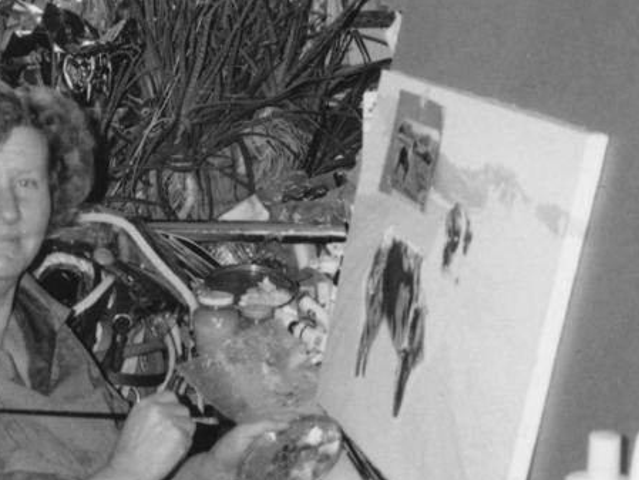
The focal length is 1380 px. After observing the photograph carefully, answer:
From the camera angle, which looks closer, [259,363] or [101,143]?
[259,363]

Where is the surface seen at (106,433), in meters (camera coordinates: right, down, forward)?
(-0.25, 0.23, 1.59)

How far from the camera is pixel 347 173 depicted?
95.1 inches

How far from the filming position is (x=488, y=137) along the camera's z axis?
133cm

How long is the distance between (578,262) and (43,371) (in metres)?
0.73

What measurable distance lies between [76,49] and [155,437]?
3.64ft

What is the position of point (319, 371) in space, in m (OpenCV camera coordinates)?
(0.00, 0.17, 1.76)

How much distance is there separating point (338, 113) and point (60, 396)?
1.14m

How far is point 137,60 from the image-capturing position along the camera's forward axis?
2520 millimetres

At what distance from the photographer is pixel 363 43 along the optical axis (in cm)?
328

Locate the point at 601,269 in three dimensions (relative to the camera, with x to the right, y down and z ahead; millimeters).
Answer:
(228, 25, 1147)

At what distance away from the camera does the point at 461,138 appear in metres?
1.40

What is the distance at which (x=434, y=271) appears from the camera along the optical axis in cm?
141

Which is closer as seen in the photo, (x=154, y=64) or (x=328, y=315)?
(x=328, y=315)

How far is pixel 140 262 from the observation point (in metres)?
2.20

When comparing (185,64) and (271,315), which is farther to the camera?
(185,64)

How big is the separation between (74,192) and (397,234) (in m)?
0.48

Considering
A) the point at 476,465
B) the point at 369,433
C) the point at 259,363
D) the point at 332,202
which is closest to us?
the point at 476,465

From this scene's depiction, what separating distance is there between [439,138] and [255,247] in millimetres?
881

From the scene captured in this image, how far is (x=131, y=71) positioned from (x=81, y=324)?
55cm

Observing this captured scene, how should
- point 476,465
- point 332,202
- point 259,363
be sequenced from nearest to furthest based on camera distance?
point 476,465
point 259,363
point 332,202

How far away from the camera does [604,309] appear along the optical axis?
114 centimetres

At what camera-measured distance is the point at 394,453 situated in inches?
57.2
